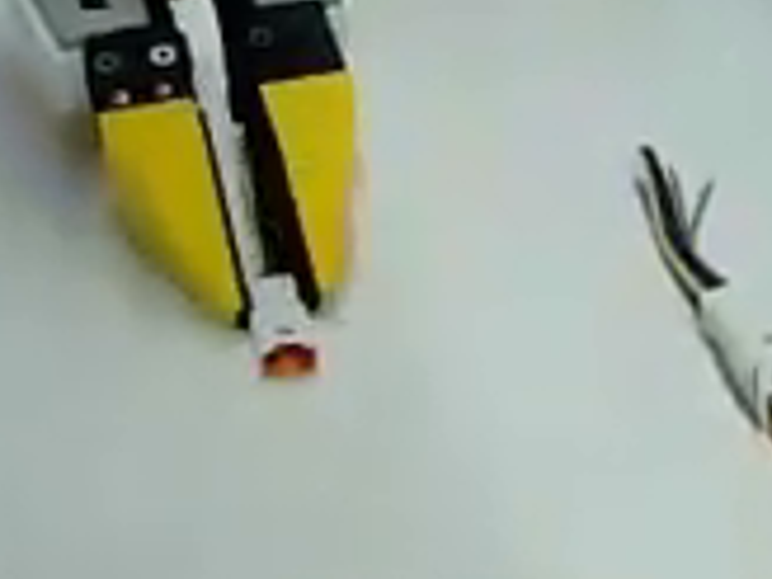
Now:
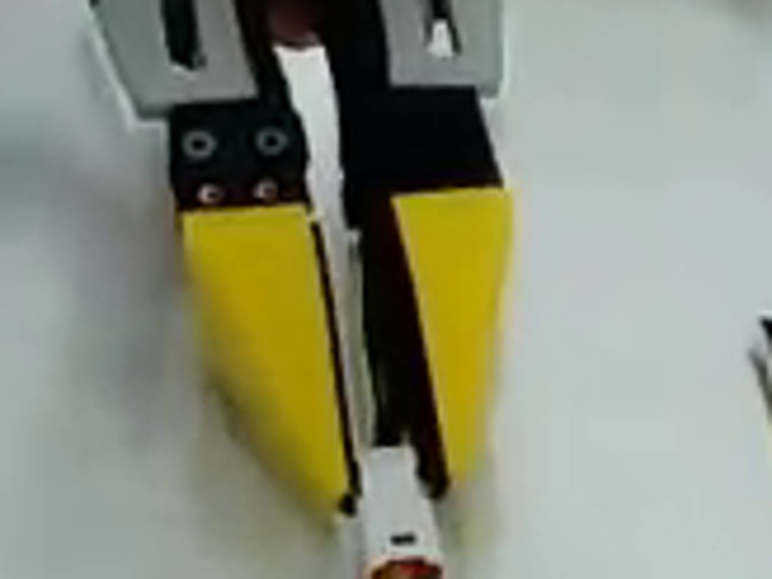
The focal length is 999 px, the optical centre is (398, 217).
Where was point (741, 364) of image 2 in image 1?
[626, 193]
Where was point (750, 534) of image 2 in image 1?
[631, 312]
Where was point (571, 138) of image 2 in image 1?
[476, 21]
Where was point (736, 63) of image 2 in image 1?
out of view
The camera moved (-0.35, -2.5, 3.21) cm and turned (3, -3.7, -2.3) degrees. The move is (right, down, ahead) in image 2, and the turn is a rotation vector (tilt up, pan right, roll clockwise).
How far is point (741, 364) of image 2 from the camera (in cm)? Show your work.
Same point in image 1: (626, 193)
Lens distortion: too large to triangulate
Depth by eye ~ 21.5 cm
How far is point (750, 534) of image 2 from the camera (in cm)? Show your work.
Same point in image 1: (631, 312)
Lens distortion: too large to triangulate
Depth by eye ~ 16.7 cm
